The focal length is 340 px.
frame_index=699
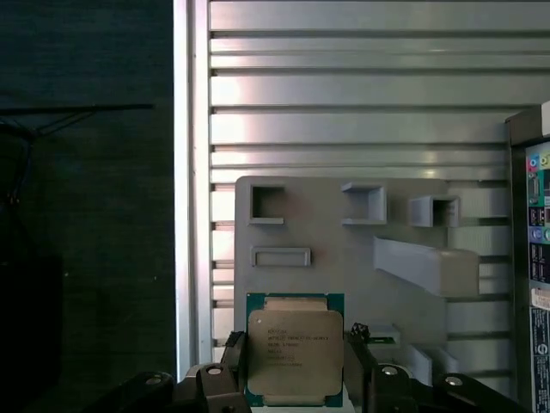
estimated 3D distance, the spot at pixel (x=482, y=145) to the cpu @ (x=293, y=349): 321 mm
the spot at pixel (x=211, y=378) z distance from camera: 106 mm
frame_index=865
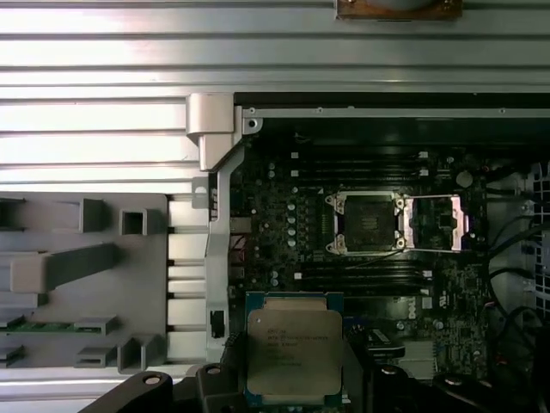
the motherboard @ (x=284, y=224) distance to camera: 397 mm
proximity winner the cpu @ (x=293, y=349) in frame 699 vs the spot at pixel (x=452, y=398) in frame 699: the spot at pixel (x=452, y=398) in frame 699
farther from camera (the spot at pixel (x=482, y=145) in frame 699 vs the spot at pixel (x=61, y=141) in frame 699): the spot at pixel (x=61, y=141) in frame 699
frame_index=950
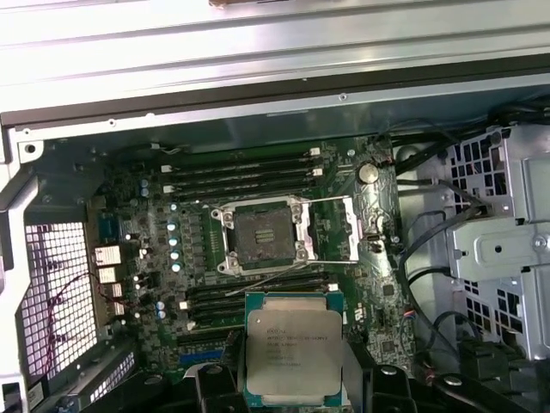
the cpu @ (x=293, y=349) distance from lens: 152 mm
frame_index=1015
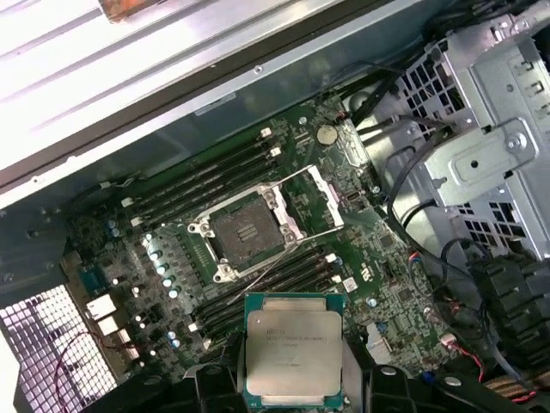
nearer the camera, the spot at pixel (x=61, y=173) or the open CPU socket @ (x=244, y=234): the spot at pixel (x=61, y=173)
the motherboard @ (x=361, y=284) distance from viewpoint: 348 mm
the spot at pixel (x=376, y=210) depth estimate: 346 mm
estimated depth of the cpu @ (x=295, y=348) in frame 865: 152 mm
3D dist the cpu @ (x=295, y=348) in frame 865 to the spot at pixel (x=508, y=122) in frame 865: 256 mm
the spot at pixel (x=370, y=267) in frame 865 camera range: 398 mm
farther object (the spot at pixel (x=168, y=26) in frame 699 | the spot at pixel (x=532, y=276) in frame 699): the spot at pixel (x=168, y=26) in frame 699
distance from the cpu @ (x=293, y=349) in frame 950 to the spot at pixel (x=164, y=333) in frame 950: 240 mm
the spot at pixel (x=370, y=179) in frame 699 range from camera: 347 mm
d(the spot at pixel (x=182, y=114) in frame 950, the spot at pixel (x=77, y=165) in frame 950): 116 mm
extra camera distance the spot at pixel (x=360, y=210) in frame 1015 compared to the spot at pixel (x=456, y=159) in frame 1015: 82 mm
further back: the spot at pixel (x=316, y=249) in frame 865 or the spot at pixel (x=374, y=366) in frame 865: the spot at pixel (x=316, y=249) in frame 865
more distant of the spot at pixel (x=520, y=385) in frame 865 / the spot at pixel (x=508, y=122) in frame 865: the spot at pixel (x=520, y=385) in frame 865
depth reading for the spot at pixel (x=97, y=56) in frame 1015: 350 mm
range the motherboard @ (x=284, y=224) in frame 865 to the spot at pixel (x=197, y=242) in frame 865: 108 mm
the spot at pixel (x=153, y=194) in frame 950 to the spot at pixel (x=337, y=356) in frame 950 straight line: 262 mm
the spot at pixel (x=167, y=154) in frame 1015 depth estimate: 301 mm
